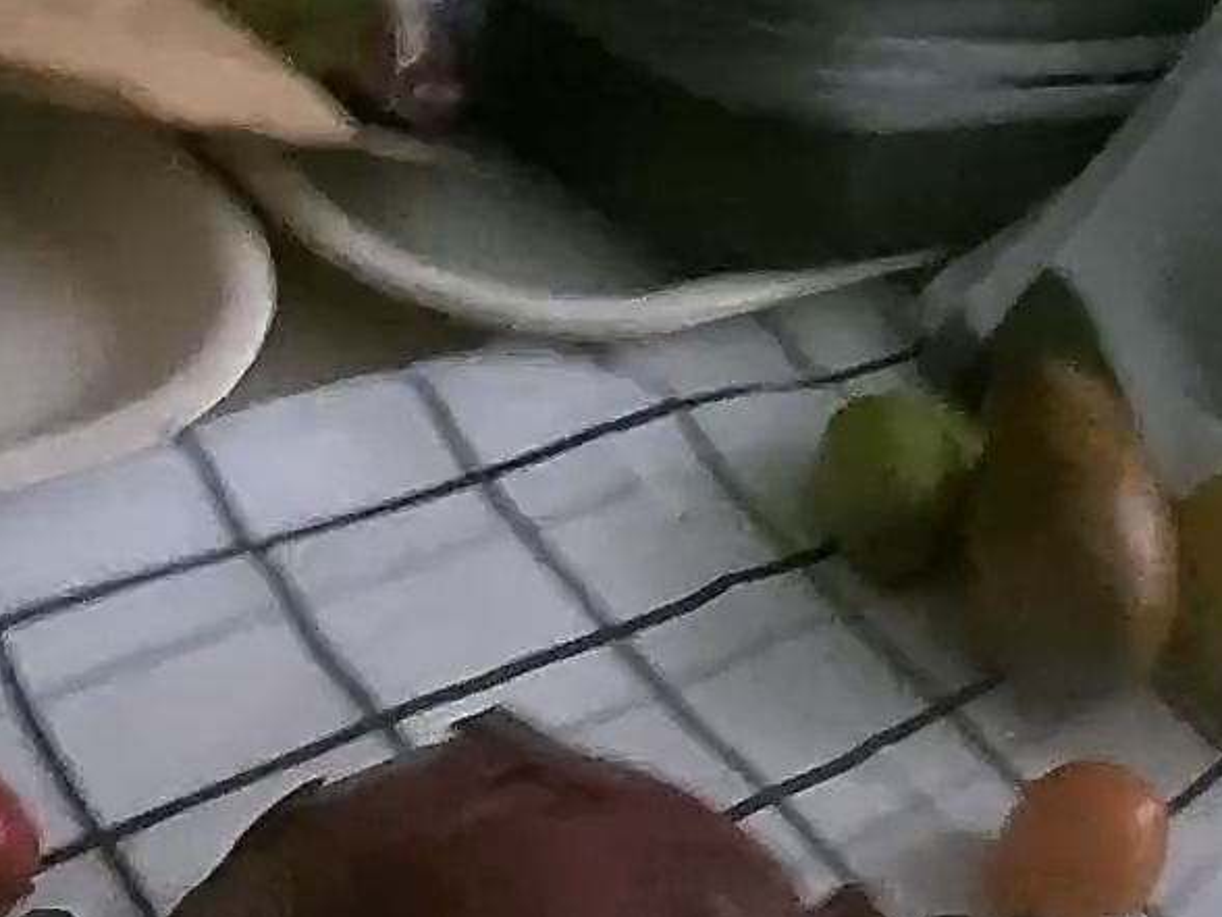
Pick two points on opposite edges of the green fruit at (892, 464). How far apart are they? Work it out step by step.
Physical span ≈ 3.7 cm
Opposite edges: (862, 575), (913, 389)
Span in the image = √((913 - 862)² + (575 - 389)²) = 193 px
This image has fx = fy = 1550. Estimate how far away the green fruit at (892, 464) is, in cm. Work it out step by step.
Distance = focal length × physical span / span in the image = 1550 × 3.7 / 193 = 29.7 cm
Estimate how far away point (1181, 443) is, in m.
0.311
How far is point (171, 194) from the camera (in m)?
0.298
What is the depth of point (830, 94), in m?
0.288
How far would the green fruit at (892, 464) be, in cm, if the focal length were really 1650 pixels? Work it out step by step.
Distance = focal length × physical span / span in the image = 1650 × 3.7 / 193 = 31.6 cm
